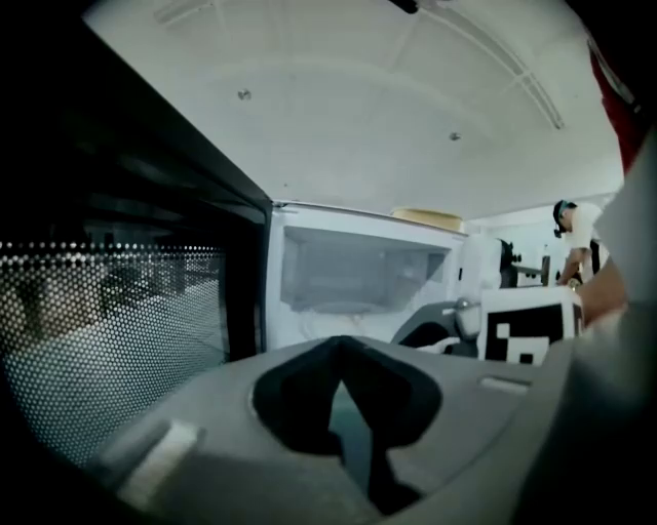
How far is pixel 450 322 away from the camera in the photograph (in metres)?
0.11

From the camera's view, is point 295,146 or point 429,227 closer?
point 429,227

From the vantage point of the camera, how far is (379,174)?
369.6cm

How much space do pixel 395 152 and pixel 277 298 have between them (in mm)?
3946

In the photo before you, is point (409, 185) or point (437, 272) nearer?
point (437, 272)

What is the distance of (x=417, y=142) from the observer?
2527mm

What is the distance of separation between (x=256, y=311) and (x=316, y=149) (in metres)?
3.81

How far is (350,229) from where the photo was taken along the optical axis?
0.22 metres

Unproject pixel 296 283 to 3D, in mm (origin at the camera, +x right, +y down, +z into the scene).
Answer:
(-115, 73, 470)

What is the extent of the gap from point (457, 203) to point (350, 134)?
11.533 ft

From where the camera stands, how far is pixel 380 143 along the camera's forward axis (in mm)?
2741

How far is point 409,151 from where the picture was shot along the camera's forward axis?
2.81m

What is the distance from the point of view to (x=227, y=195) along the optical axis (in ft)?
0.32

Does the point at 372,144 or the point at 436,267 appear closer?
the point at 436,267

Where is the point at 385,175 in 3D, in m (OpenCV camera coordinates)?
(1.373, -2.225, 3.696)

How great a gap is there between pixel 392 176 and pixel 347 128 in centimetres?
180.9

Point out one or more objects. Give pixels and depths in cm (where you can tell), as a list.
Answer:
- person [575,231]
- white ceiling [359,123]: 234.9 cm

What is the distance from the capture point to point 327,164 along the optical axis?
3.47 metres
